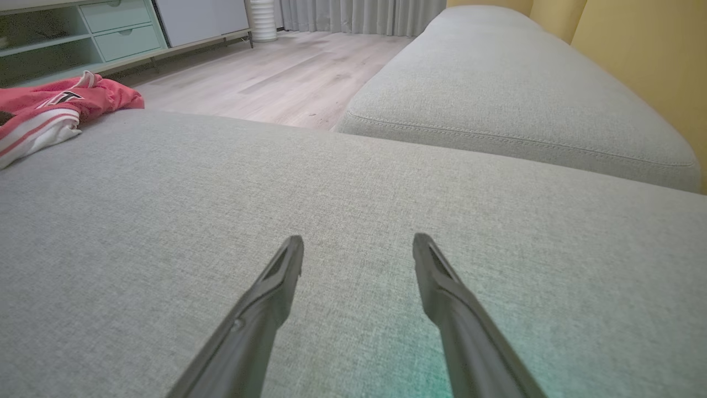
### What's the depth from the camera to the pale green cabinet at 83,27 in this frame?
I'd estimate 1386 millimetres.

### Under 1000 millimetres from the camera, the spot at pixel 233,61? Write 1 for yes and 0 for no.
0

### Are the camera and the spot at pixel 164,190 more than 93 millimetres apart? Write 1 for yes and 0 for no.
1

